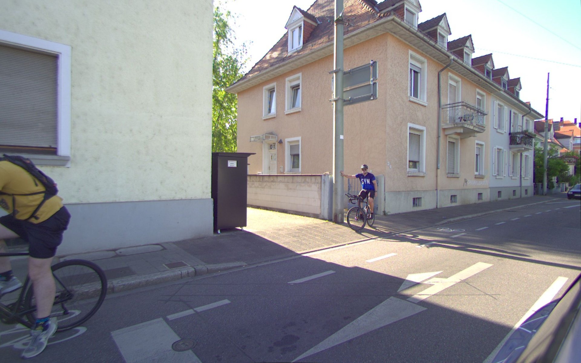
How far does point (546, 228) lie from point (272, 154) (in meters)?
13.1

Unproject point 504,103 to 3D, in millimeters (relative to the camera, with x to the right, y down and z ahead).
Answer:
(16190, -5343, 22345)

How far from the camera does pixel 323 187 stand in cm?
1005

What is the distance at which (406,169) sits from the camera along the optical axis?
1312 cm

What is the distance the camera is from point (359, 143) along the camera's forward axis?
1312 centimetres

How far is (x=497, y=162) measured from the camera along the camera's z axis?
21.1m

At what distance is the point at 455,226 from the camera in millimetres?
9957

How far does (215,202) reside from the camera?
24.4ft

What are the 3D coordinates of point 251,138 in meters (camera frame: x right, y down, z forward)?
(-2.12, -2.27, 18.02)

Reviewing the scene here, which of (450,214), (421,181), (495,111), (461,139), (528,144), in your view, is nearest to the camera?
(450,214)

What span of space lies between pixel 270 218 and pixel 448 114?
38.4 ft

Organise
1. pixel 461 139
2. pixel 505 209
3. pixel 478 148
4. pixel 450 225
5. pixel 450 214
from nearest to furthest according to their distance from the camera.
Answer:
pixel 450 225, pixel 450 214, pixel 505 209, pixel 461 139, pixel 478 148

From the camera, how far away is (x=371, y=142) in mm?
12673

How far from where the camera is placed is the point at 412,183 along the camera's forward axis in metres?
13.5

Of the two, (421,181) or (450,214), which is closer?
(450,214)

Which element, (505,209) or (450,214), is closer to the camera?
(450,214)

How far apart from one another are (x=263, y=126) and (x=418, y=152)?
29.6 ft

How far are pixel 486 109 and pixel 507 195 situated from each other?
24.0 ft

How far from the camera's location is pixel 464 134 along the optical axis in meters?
16.9

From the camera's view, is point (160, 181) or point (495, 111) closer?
point (160, 181)

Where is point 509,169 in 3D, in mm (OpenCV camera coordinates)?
(17000, -648, 22889)

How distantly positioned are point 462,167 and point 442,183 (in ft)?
8.73

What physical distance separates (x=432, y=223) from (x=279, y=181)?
5.72 m
